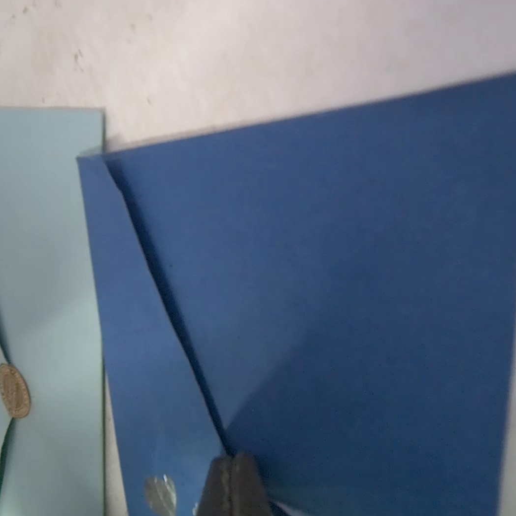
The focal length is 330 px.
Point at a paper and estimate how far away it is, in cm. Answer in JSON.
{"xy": [329, 233], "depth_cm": 7.4}
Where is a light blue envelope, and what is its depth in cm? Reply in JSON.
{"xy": [4, 188], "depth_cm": 12.9}
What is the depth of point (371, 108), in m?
0.07
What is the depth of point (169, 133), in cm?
9.0
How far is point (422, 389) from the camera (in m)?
0.07
